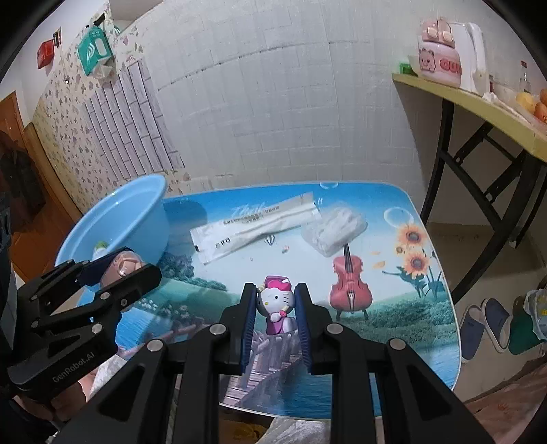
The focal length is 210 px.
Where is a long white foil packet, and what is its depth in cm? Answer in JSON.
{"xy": [215, 239], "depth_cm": 28.2}
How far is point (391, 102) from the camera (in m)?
0.527
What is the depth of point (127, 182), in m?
1.043
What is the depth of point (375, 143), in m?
0.655
